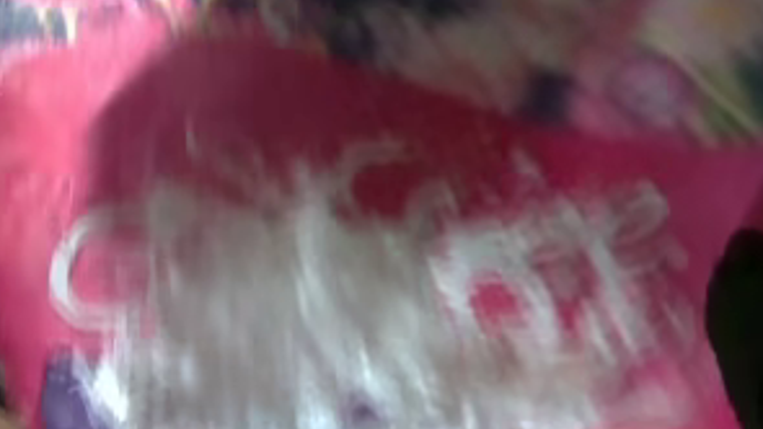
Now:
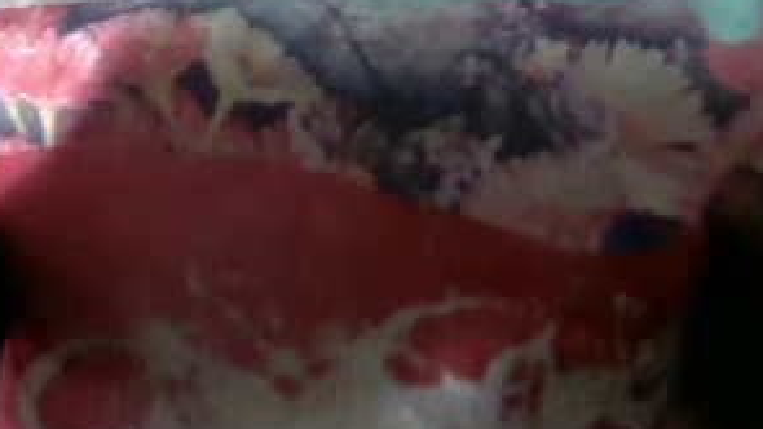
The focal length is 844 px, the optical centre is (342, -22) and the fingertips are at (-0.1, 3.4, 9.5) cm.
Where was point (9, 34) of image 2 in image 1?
out of view
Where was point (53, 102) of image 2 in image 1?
[73, 5]
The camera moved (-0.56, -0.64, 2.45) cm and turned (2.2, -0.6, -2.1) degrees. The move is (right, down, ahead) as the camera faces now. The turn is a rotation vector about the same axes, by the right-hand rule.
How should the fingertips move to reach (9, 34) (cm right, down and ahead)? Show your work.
In image 1: out of view, so can't triangulate
Depth ≈ 7.7 cm
Right of the camera = (x − centre x) × depth / focal length = (9 − 342) × 7.7 / 844 = -3.0 cm
Down from the camera = (y − centre y) × depth / focal length = (34 − (-22)) × 7.7 / 844 = 0.5 cm
From the fingertips = (right, down, depth) − fingertips = (-3.0, 0.5, 7.7) − (-0.1, 3.4, 9.5) = (-2.9, -2.9, -1.8) cm
Between the fingers? no
